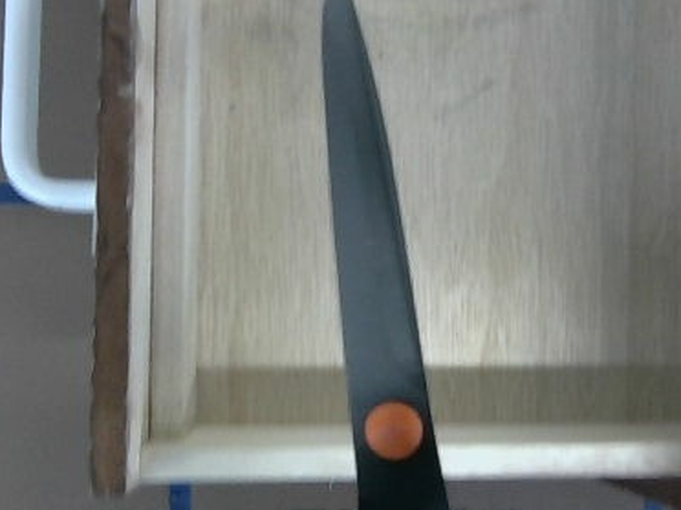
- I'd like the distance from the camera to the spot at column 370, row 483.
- About 15 centimeters from the camera.
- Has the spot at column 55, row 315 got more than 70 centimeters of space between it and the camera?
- no
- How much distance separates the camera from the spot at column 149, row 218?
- Depth: 24 centimeters.
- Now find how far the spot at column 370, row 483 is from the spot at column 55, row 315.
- I'd say 27 centimeters.
